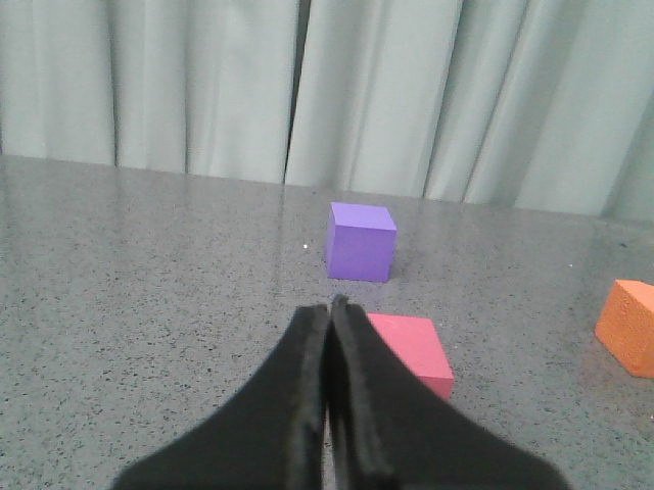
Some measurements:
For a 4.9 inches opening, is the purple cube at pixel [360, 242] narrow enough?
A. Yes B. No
A.

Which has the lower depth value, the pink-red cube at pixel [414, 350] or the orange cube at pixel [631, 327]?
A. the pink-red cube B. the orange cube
A.

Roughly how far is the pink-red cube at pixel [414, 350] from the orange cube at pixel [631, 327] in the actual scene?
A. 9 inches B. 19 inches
A.

